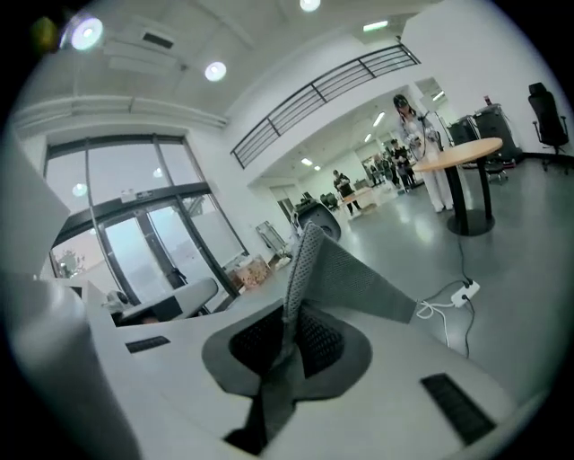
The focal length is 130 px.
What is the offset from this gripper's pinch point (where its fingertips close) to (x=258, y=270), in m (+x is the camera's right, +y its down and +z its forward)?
(-0.694, 0.810, 2.709)

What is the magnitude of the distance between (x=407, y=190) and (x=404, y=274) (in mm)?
3000

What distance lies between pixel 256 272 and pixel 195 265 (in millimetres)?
1227

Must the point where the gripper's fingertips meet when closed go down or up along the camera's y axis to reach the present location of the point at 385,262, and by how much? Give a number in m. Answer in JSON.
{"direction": "down", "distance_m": 0.290}

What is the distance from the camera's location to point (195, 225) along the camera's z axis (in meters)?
2.46

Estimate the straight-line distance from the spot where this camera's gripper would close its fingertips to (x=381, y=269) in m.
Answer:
1.50

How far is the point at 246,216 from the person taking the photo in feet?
11.35

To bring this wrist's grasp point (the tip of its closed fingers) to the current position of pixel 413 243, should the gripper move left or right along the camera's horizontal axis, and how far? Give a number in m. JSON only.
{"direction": "right", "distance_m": 1.377}

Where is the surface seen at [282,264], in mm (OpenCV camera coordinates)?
(-206, 765, 3017)

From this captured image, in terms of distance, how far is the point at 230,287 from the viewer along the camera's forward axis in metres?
2.59

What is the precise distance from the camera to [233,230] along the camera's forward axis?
10.728ft

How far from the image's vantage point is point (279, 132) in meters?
3.16

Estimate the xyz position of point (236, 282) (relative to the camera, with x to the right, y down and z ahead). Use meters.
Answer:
(-1.229, 1.155, 2.799)

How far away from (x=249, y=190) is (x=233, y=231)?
1.41 meters

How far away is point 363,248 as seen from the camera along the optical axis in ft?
5.98

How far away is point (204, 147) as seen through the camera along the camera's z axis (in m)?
2.89

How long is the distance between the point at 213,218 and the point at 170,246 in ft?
3.87

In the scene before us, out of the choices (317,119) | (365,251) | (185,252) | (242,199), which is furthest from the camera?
(242,199)

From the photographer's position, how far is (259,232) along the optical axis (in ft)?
11.69

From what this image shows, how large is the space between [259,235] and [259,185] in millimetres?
1918

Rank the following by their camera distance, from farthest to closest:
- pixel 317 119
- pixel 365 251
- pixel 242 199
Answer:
pixel 242 199
pixel 317 119
pixel 365 251

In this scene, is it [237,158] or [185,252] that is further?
[237,158]

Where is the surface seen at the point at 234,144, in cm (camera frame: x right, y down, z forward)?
(-177.6, -272.4, 363.2)

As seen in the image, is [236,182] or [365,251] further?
[236,182]

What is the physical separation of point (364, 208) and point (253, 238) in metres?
3.30

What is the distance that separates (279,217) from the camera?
4.74 meters
